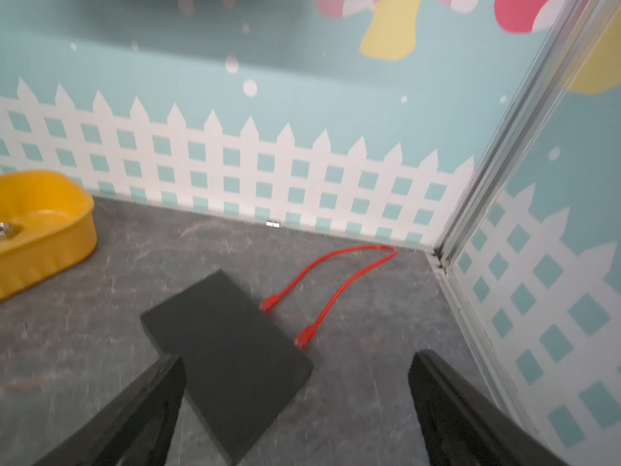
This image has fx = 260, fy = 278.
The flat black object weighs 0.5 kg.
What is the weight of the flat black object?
0.5 kg
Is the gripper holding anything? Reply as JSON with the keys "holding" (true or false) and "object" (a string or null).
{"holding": false, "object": null}
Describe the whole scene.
A flat black box lies on a dark grey surface, with a red cable beside it and part of a yellow container at the left edge. Behind and to the right are light blue panels printed with a white picket fence and colourful mushroom-like shapes. Two dark gripper fingers reach in from the bottom of the view.
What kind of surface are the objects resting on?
A dark grey, mottled flat surface
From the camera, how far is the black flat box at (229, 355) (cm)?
approximately 25.3 cm
